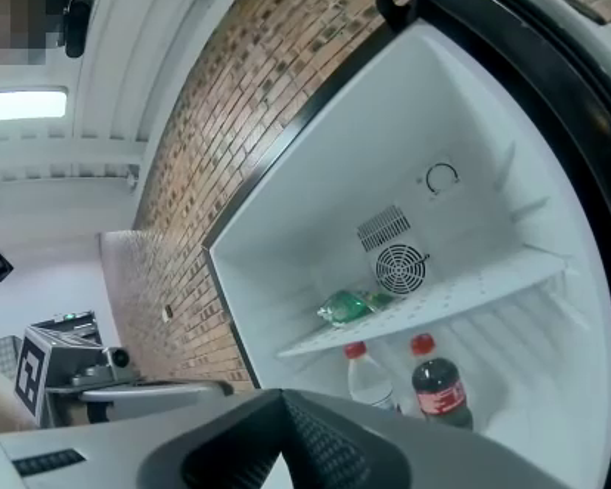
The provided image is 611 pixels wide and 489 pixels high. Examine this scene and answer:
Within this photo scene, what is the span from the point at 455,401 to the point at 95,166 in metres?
2.587

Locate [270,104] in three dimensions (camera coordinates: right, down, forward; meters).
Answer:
(-0.106, -0.476, 0.699)

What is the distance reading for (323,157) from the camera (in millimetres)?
238

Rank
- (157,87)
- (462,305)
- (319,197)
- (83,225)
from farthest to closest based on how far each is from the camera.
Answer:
(83,225)
(157,87)
(319,197)
(462,305)

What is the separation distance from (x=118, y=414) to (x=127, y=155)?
2.013 meters

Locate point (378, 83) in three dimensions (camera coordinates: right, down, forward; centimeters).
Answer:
(6.3, -13.6, 17.0)

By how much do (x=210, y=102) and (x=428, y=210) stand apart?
105.0 centimetres

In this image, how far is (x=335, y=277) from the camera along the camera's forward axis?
432 mm

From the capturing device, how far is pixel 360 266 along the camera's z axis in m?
0.398

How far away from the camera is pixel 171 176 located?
1.185 meters

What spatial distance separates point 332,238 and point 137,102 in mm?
1741

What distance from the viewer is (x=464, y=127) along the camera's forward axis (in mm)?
243

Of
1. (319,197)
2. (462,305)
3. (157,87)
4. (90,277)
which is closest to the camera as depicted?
(462,305)

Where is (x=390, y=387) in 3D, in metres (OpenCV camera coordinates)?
(0.127, 0.199, 0.273)

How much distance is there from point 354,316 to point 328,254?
0.156 m

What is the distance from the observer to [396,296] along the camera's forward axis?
0.350 m

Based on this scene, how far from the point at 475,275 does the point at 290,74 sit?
2.437ft

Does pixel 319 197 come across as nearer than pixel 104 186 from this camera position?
Yes

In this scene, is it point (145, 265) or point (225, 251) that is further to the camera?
point (145, 265)

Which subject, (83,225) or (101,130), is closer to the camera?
(101,130)

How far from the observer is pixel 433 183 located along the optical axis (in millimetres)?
315

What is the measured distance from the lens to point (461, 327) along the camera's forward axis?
0.296 m

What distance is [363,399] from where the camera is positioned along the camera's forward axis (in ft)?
0.882
